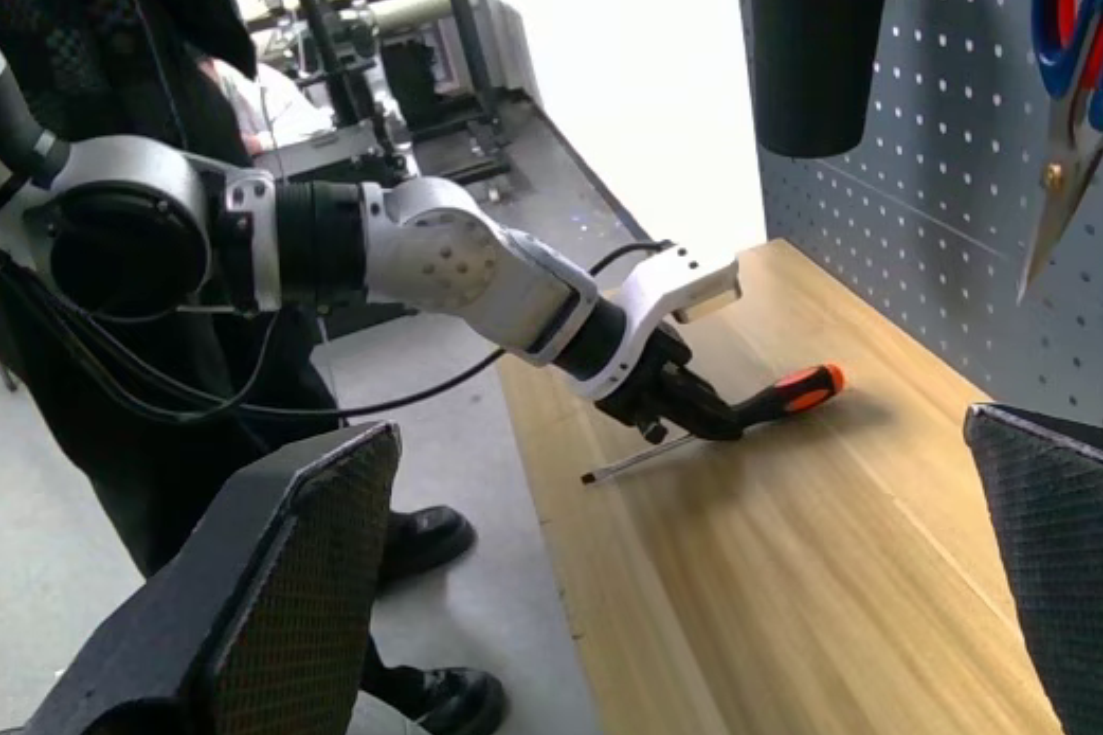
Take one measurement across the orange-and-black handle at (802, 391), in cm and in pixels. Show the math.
Physical size ≈ 7.1 cm
Opposite edges: (738, 417), (842, 375)
Size in the image = √((842 − 738)² + (417 − 375)²) = 112 px
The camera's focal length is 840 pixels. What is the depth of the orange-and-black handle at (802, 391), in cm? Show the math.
Distance = focal length × physical size / size in the image = 840 × 7.1 / 112 = 53.2 cm
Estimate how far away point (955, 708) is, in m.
0.334
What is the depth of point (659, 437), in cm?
51.6
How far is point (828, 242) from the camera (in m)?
0.700
